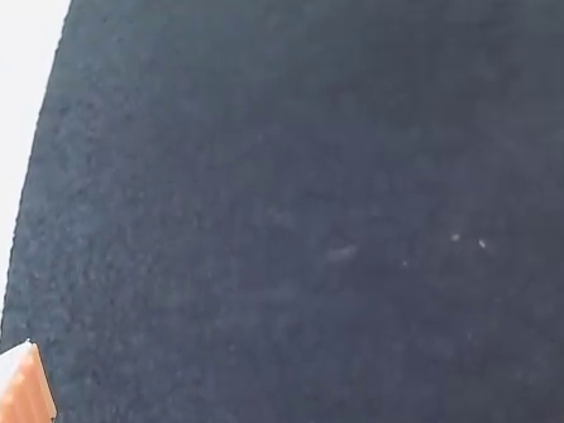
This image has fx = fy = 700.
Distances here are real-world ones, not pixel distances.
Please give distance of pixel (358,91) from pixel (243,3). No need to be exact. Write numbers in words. five inches
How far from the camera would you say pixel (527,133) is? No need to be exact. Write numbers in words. eighteen inches
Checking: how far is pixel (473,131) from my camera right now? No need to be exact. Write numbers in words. eighteen inches
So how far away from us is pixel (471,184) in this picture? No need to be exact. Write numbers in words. seventeen inches
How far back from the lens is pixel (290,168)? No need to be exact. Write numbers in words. eighteen inches
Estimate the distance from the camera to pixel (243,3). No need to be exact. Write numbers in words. twenty-one inches
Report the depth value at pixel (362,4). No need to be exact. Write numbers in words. twenty-one inches
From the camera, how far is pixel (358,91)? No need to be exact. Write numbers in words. nineteen inches
